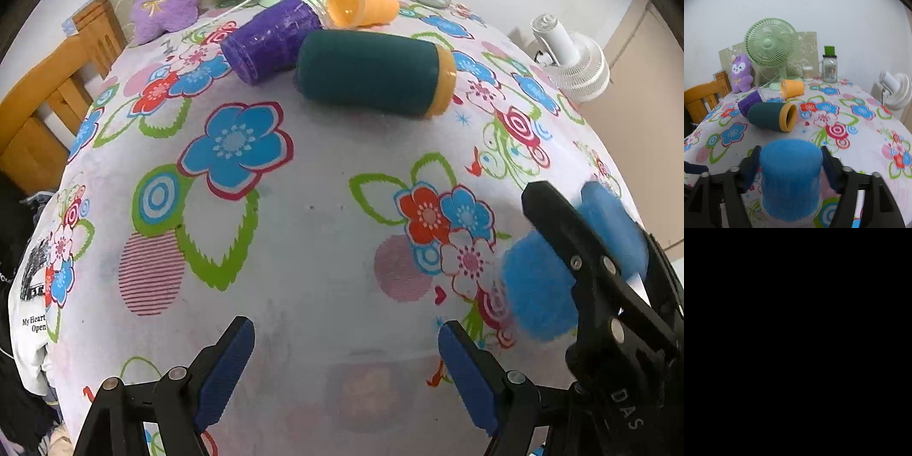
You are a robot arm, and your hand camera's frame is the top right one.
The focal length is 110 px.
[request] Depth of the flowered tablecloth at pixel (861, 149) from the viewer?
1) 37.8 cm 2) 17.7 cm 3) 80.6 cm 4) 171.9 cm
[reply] 2
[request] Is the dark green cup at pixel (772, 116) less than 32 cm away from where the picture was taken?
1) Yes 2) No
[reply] 1
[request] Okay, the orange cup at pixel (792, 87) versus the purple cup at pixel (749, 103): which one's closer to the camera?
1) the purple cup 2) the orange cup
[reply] 1
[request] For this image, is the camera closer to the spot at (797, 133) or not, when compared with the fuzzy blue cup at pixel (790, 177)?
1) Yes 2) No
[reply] 2
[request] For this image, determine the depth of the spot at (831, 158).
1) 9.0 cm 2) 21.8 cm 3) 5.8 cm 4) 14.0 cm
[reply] 1
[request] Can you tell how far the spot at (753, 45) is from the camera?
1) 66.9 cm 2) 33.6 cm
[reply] 2
